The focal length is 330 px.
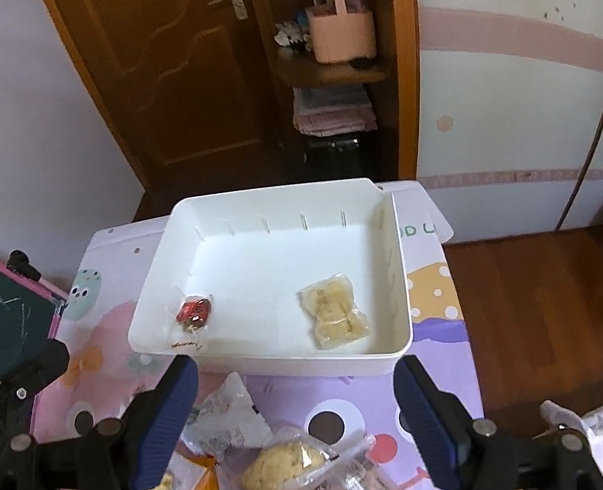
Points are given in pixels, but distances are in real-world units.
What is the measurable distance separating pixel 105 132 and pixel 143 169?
0.33 m

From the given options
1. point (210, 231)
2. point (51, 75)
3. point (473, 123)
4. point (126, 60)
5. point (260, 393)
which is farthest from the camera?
point (126, 60)

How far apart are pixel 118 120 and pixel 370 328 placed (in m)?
1.62

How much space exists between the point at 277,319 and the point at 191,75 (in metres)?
1.31

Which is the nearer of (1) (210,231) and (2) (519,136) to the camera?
(1) (210,231)

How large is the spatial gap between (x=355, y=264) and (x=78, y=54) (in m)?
1.56

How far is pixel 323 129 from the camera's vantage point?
1.10 meters

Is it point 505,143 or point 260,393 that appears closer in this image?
point 260,393

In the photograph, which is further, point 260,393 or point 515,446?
point 260,393

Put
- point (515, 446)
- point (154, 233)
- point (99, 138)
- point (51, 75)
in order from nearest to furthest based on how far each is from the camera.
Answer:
point (515, 446)
point (154, 233)
point (51, 75)
point (99, 138)

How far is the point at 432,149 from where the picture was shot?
905 mm

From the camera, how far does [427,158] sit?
93.0 centimetres

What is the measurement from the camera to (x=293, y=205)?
18.87 inches

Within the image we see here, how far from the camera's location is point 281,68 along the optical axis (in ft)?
2.96

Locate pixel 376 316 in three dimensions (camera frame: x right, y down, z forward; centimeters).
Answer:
(9.4, 8.8, 40.2)

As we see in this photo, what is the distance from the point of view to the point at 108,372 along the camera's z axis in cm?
41.4

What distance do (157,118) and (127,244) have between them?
1.12 metres

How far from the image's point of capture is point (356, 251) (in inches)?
18.63

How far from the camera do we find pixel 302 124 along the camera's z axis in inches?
43.53

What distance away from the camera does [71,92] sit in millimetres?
1124

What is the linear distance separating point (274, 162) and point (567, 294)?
59.77 inches

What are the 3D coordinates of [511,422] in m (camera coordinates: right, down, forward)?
(0.678, 0.549, 0.789)

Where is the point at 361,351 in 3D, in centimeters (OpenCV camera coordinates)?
(7.1, 12.4, 37.1)
